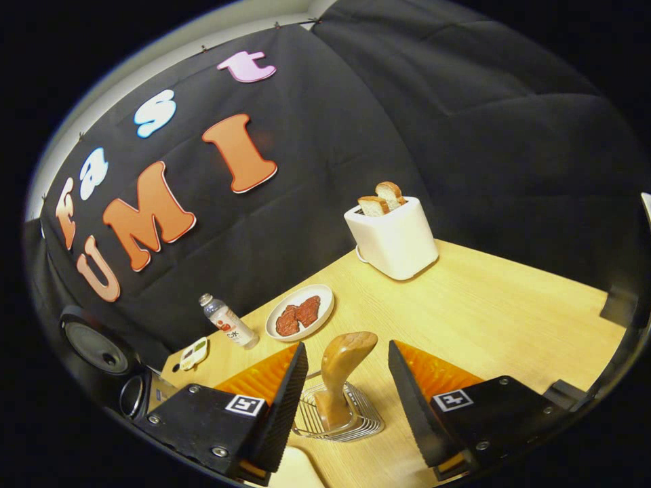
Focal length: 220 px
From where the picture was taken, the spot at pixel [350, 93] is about 618 millimeters away.
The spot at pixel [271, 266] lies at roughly 731 millimeters from the camera.
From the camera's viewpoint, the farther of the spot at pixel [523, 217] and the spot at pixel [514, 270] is the spot at pixel [523, 217].
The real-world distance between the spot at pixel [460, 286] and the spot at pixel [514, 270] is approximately 106 millimeters.
